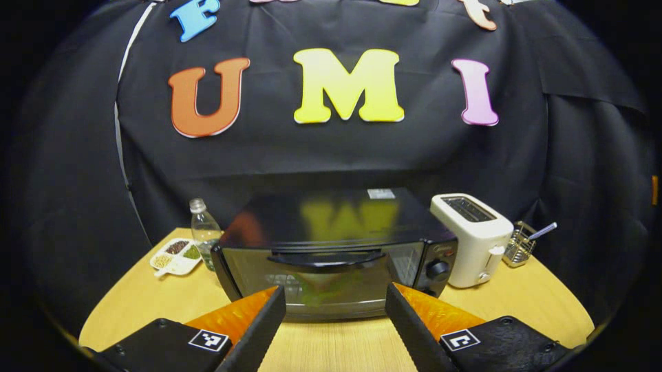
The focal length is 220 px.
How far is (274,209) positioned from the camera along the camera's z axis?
1.147 feet

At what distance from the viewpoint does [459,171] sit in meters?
0.644

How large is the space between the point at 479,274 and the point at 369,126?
52.3 centimetres

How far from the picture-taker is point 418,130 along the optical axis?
621mm

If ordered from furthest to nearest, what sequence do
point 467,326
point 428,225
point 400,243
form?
point 428,225 → point 400,243 → point 467,326

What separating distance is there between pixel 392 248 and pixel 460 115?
0.617m

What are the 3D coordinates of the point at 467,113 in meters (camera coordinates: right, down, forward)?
(0.451, -0.281, 0.593)

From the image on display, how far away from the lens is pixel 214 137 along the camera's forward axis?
1.960 ft

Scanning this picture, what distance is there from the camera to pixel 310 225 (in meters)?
0.289

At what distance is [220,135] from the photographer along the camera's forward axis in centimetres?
59.8

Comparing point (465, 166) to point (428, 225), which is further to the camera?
point (465, 166)

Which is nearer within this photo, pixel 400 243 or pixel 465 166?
pixel 400 243

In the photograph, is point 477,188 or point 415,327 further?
point 477,188

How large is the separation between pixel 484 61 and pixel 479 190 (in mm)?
561

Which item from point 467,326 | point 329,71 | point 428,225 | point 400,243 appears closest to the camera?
point 467,326

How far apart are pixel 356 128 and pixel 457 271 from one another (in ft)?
1.635

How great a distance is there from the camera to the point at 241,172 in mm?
625

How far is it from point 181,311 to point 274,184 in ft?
1.528

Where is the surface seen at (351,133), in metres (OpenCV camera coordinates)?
(0.058, -0.176, 0.622)

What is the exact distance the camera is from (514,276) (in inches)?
13.01

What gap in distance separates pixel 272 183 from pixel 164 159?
41.5 cm

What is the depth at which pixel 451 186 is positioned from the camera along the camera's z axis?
2.154 feet

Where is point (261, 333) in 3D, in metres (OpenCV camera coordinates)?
(-0.038, 0.086, 0.085)
